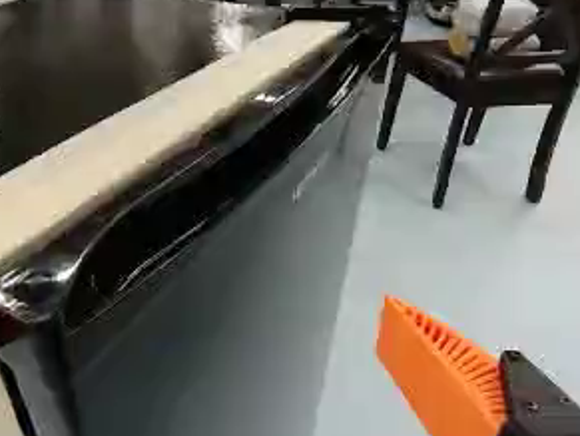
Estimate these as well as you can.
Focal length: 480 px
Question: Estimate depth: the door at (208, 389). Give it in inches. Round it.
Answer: 12 in

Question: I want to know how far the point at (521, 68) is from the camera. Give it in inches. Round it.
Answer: 63 in

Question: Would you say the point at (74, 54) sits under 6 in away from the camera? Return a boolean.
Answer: false

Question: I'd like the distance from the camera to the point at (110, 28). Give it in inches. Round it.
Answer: 17 in

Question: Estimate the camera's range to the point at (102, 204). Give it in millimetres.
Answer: 196 mm

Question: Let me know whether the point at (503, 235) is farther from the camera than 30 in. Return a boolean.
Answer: true

